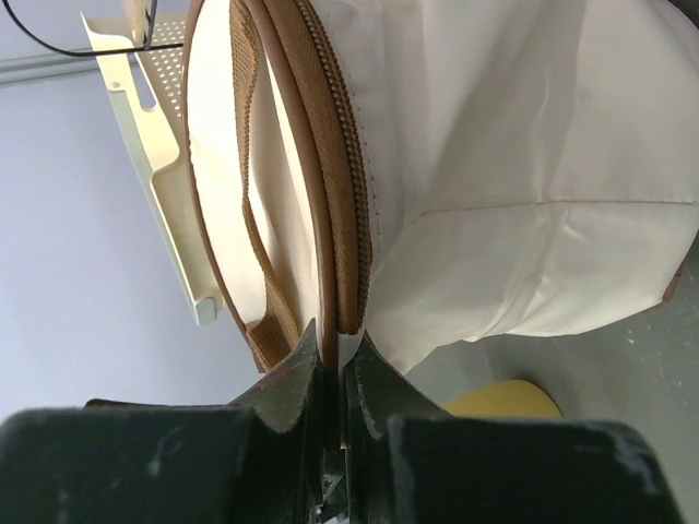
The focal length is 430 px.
- depth of point 504,183
- 146 millimetres
- depth of point 635,55
- 149 millimetres
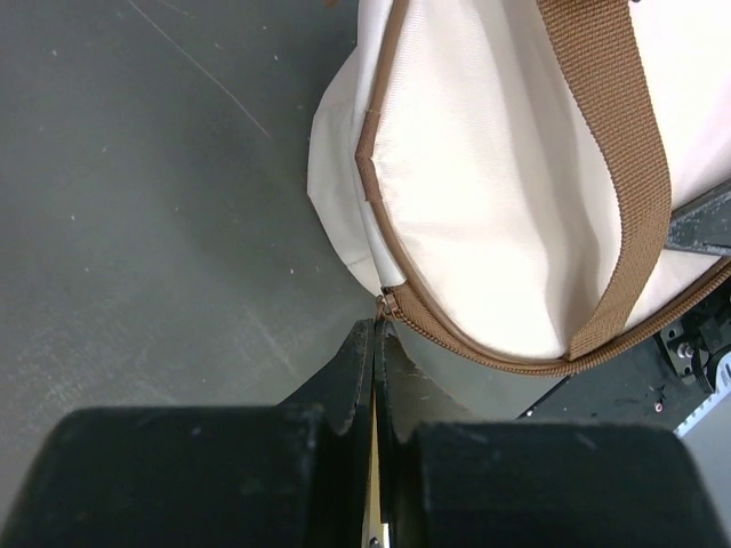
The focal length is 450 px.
- depth of point 503,80
- 127 millimetres
- depth of point 335,409
- 77 millimetres
